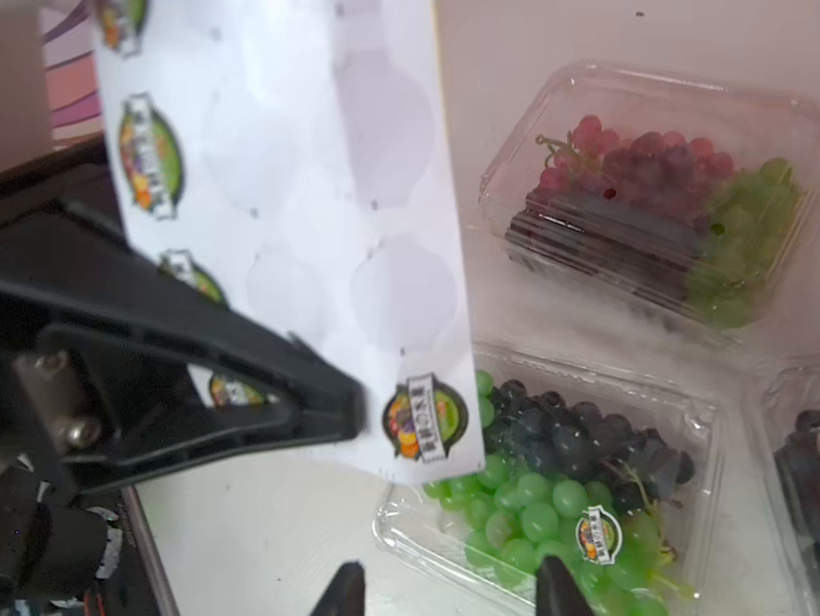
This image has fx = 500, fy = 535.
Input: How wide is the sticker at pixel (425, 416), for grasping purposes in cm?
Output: 1.9
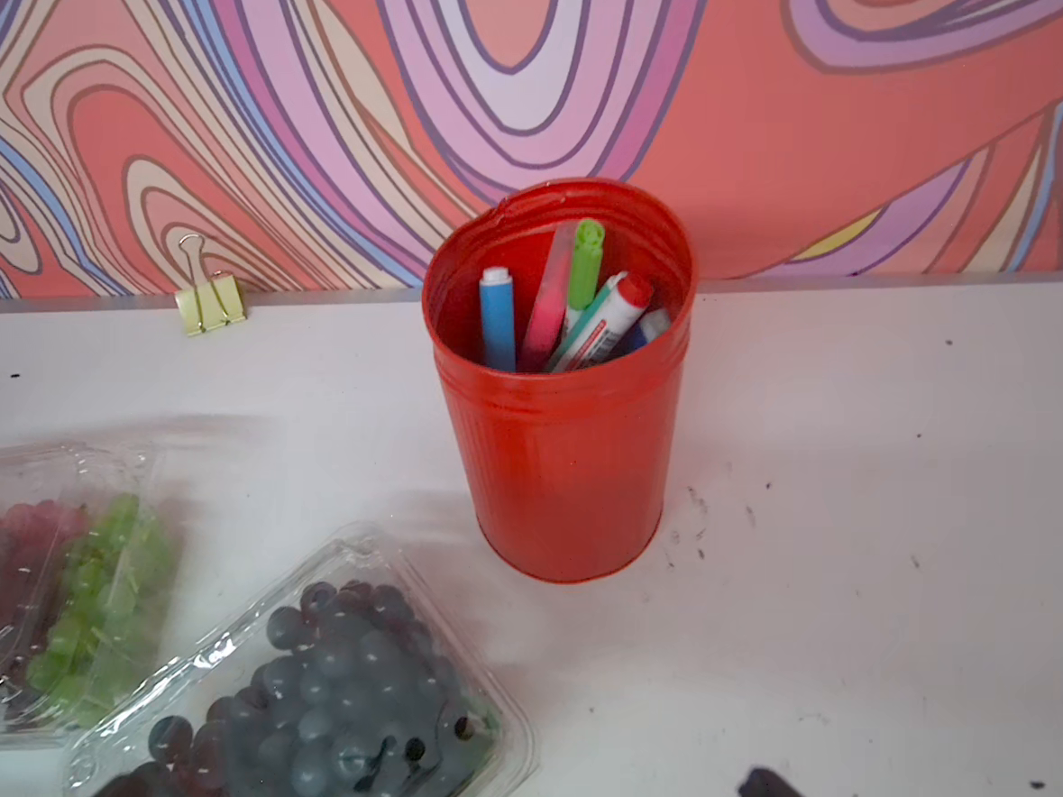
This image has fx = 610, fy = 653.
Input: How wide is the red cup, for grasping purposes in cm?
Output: 9.2
